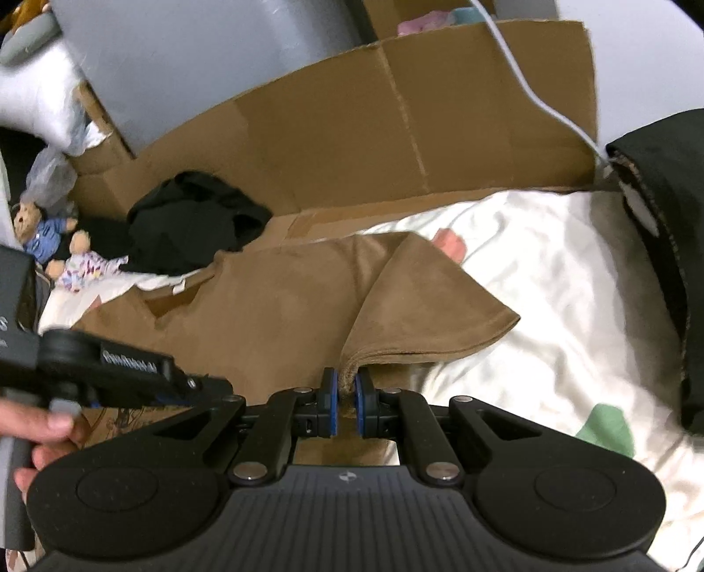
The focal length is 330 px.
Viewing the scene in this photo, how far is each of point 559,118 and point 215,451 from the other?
0.39 meters

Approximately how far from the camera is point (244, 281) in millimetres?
395

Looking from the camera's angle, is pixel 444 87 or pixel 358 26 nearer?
pixel 444 87

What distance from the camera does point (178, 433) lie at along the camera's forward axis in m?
0.07

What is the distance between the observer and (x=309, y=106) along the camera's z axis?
0.36 meters

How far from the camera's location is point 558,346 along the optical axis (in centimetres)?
22.0

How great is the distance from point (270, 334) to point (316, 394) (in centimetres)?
23.4

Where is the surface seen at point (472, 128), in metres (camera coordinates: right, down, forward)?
(0.144, -0.200, 0.330)

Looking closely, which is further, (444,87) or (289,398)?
(444,87)

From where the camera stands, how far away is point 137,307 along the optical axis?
1.484ft

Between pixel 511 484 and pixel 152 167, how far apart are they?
27.76 inches

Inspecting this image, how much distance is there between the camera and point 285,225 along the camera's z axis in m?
0.52

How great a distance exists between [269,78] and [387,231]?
0.29 meters

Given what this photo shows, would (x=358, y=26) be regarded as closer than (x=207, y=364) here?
No

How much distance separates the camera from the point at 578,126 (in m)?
0.27

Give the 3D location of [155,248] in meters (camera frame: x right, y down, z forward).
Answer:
(-0.329, -0.086, 0.484)

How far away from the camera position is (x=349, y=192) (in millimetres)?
463

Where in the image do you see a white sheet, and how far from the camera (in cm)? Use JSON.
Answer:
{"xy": [550, 286], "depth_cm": 25.3}

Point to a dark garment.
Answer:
(678, 220)

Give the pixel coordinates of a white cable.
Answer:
[540,102]
